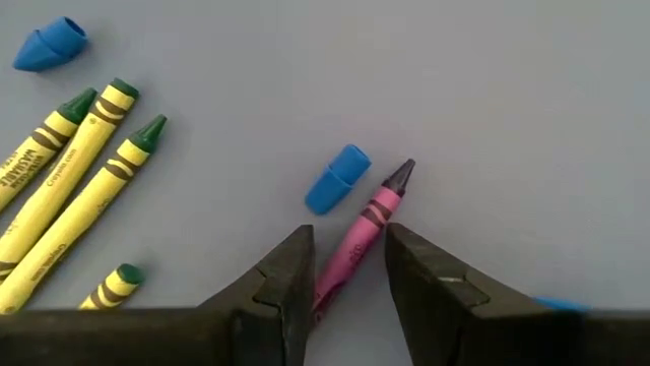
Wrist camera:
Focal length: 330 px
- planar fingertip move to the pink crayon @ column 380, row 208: right by 1cm; up by 1cm
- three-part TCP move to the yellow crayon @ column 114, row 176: left by 8cm; up by 2cm; forward by 1cm
